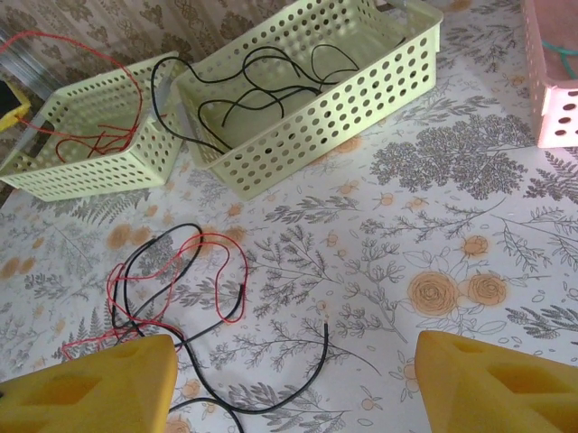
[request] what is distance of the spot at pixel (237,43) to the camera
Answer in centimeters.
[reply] 48.5
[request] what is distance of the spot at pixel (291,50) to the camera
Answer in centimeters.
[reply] 51.7
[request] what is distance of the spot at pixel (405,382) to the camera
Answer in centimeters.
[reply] 26.7
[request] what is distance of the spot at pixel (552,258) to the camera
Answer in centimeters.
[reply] 27.4
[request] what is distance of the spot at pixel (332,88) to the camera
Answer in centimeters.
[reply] 34.9
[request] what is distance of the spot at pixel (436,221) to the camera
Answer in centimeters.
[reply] 32.6
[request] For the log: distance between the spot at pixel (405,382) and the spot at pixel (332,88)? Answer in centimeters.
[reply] 27.0
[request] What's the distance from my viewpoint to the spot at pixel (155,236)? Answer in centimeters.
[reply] 44.9
